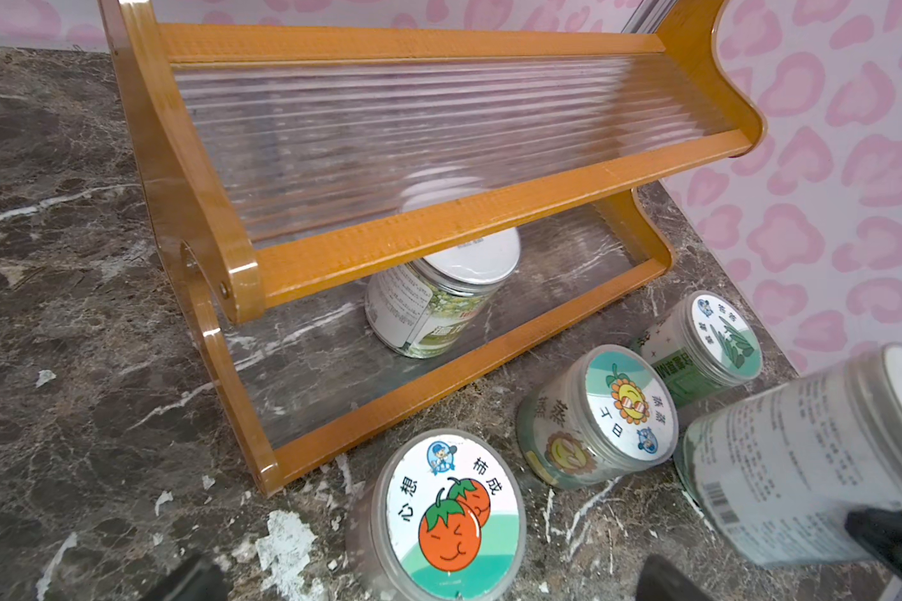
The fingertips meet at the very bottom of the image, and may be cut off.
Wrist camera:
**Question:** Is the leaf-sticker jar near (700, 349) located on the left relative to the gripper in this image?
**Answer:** No

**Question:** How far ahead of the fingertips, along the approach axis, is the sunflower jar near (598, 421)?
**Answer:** 165mm

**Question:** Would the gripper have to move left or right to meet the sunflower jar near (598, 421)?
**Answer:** Right

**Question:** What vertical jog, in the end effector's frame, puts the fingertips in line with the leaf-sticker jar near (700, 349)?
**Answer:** Down by 86mm

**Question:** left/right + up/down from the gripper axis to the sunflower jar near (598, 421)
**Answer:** Right by 114mm and down by 88mm

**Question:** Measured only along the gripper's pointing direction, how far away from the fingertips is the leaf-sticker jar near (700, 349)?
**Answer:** 255mm

